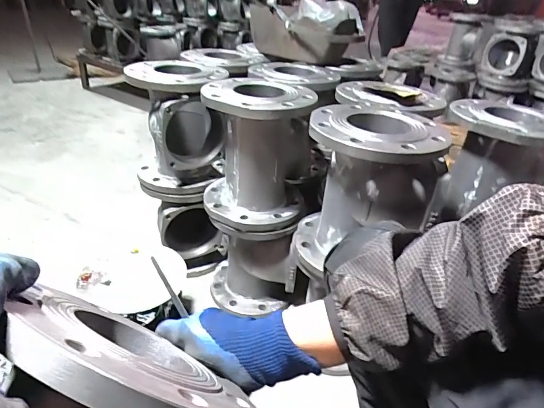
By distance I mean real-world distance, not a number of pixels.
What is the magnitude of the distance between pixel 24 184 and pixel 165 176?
2.429 ft

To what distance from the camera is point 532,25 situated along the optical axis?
1.496 m

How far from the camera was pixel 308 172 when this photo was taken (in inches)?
37.26

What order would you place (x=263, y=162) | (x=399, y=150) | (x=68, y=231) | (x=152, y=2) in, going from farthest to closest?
1. (x=152, y=2)
2. (x=68, y=231)
3. (x=263, y=162)
4. (x=399, y=150)

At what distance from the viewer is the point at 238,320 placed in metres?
0.355

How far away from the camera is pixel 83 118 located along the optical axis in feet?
6.067

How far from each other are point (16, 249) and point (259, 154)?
78.1 centimetres

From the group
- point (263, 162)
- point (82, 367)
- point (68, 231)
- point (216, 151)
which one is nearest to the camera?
point (82, 367)

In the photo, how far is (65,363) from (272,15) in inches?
39.03

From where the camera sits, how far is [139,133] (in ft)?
5.799

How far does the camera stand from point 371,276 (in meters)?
0.330

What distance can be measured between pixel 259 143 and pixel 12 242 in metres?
0.818

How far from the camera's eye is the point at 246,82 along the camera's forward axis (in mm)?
758

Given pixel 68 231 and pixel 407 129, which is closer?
pixel 407 129

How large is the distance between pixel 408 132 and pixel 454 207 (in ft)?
0.927

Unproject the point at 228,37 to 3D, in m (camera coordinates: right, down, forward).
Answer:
(-0.284, -1.084, 2.418)

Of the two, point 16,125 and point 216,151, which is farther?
point 16,125

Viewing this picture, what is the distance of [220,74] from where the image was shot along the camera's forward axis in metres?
0.800

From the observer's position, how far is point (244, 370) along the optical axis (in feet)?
1.086

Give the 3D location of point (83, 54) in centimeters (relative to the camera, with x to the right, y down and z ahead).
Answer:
(-103.7, -82.1, 204.7)

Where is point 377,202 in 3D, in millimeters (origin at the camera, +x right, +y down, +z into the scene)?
(161, -3, 565)

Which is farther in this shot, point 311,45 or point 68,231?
point 68,231

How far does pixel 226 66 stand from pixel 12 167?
101.0 centimetres
